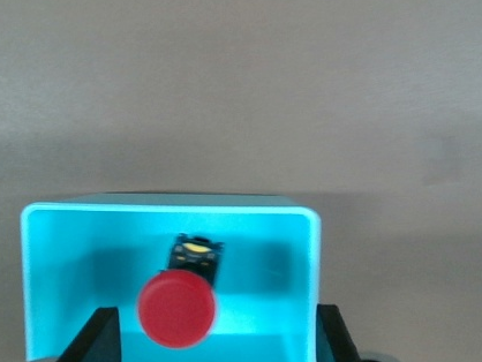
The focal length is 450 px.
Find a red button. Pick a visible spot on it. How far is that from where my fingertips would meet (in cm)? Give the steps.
Where the fingertips would meet: pixel (218, 324), depth: about 16.4 cm
Red button: pixel (178, 300), depth: about 20.9 cm
Ahead = object depth - fingertip depth = 20.9 - 16.4 = 4.5 cm
Right of the fingertips: about -2.2 cm
Down from the fingertips: about 0.5 cm
Total distance = sqrt(ahead^2 + right^2 + down^2) = sqrt(4.5^2 + (-2.2)^2 + 0.5^2) = 5.0 cm
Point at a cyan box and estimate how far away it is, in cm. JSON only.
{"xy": [93, 248], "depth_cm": 28.4}
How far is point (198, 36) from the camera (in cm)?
27.4
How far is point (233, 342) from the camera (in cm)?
28.3
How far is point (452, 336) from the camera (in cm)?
29.1
